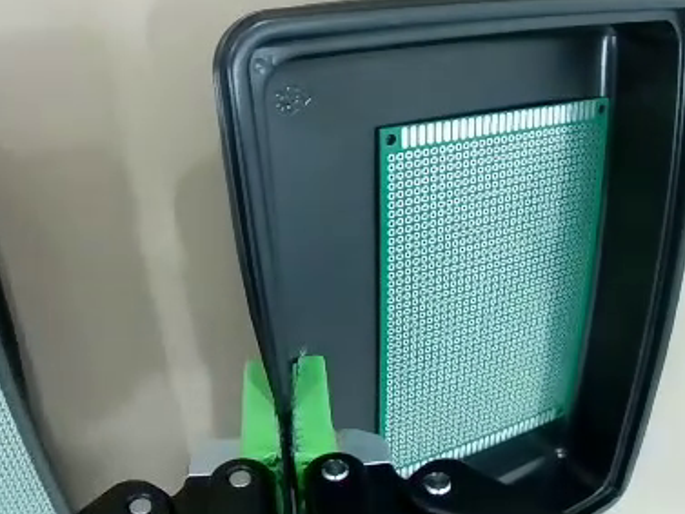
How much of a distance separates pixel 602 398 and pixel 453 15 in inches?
5.77

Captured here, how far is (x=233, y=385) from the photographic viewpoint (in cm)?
18.9

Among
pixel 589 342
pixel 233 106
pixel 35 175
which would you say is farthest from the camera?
pixel 589 342

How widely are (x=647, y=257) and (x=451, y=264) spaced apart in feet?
0.206

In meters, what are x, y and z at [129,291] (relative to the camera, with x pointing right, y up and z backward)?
(-0.056, -0.010, -0.167)

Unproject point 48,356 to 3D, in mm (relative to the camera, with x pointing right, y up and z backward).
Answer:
(-80, -29, -168)

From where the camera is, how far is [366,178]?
0.156m

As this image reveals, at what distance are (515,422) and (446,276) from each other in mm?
71

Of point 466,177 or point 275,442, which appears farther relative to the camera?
point 466,177

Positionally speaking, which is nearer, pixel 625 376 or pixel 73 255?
pixel 73 255

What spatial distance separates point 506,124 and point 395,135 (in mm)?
33

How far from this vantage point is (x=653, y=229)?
0.588 ft

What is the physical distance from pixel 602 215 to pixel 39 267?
0.162 metres

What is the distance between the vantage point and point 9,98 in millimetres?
137

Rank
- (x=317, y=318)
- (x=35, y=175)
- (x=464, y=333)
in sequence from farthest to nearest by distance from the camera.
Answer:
(x=464, y=333) > (x=317, y=318) > (x=35, y=175)

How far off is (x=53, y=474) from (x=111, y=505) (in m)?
0.067

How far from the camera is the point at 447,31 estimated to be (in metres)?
0.131

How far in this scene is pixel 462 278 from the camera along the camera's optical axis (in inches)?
7.10

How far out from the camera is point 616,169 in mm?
184

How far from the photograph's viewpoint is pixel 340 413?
18.6 centimetres

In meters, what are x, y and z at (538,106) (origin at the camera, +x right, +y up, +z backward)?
(0.053, 0.040, -0.168)

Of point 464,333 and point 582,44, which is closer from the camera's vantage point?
point 582,44

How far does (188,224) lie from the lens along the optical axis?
0.164 m
